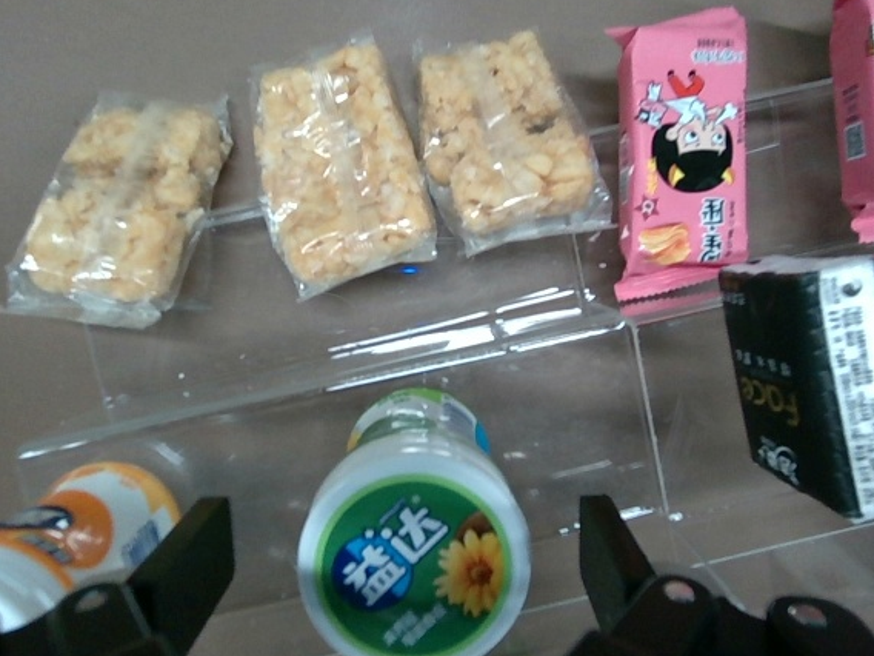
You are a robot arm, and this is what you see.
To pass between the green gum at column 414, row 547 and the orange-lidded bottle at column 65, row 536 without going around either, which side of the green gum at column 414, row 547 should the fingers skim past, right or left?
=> left
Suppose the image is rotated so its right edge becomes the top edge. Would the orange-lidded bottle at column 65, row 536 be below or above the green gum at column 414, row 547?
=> below
